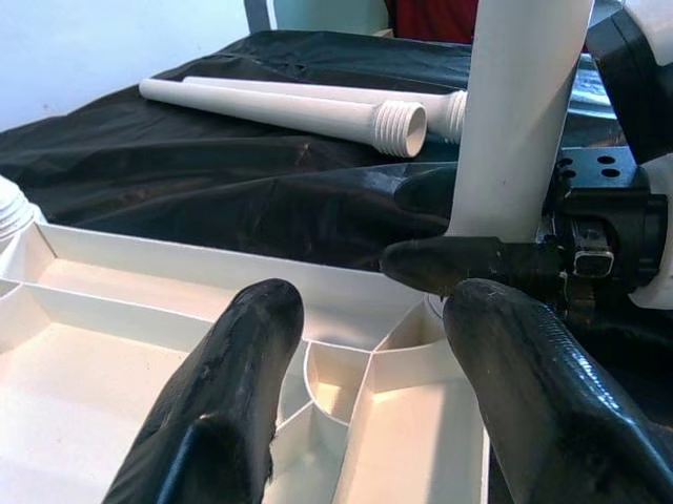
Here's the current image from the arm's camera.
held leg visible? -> yes
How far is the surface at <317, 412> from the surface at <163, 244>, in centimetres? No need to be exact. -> 14 cm
